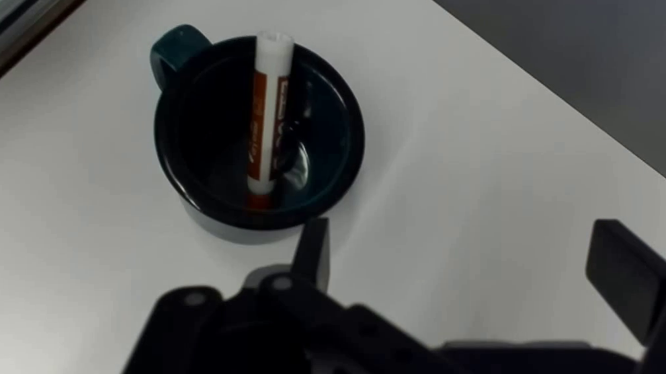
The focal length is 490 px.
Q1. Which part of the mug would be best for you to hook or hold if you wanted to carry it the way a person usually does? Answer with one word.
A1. Handle

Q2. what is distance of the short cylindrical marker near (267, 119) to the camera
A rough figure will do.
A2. approximately 263 millimetres

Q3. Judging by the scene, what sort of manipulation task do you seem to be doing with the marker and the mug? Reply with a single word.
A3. Pick-and-place

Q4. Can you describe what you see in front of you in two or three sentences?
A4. A dark teal mug sits on a white surface, with a white and brownish-orange marker resting inside it. My black gripper fingers are visible along the bottom and right of the view, open and holding nothing. There is a grey area beyond the edge of the white surface at the top right.

